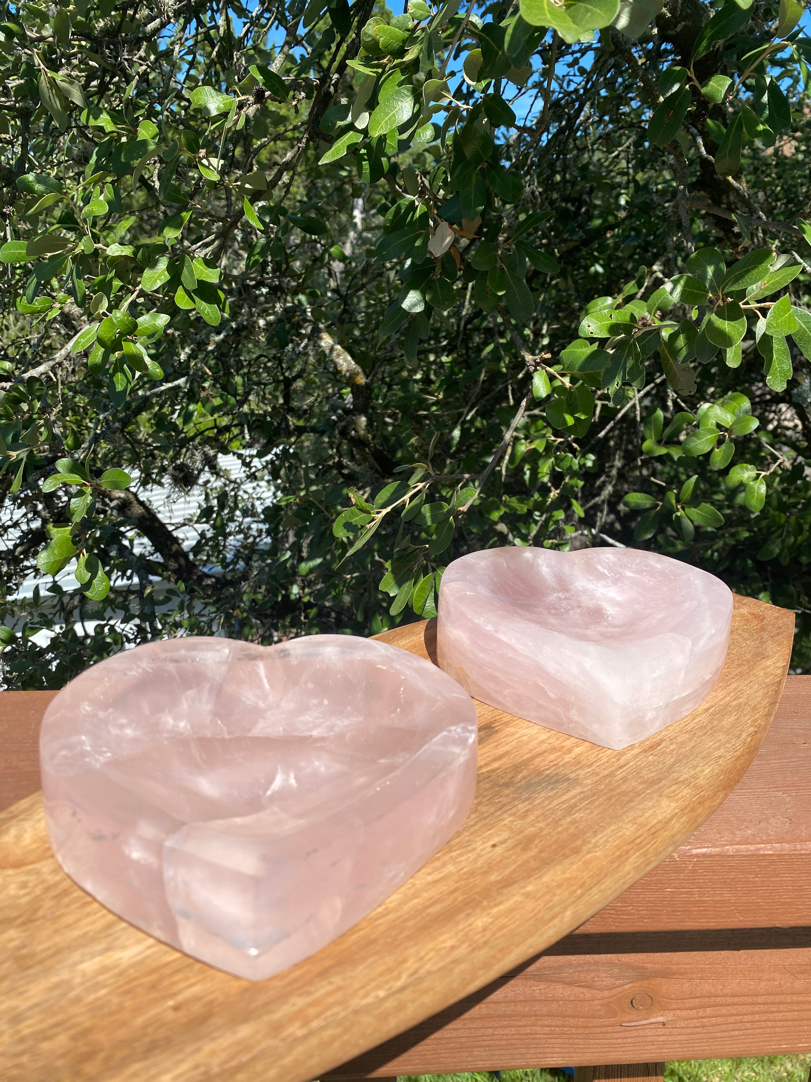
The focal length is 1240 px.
The pink crystal bowl at (x=254, y=788) sits 35 centimeters from the camera.
The spot at pixel (x=119, y=850) appears at a camera distance of 32 centimeters.
For the spot at pixel (x=430, y=917) versus the spot at pixel (x=21, y=712), closer to the camera is the spot at pixel (x=430, y=917).
In the real scene, the pink crystal bowl at (x=254, y=788) and the spot at pixel (x=430, y=917) are separated by 7 centimeters, point to point.
The camera sees the spot at pixel (x=114, y=714) at a depth of 36 centimeters.
The distance from the spot at pixel (x=21, y=712) to the spot at pixel (x=114, y=714) is 9 centimeters.
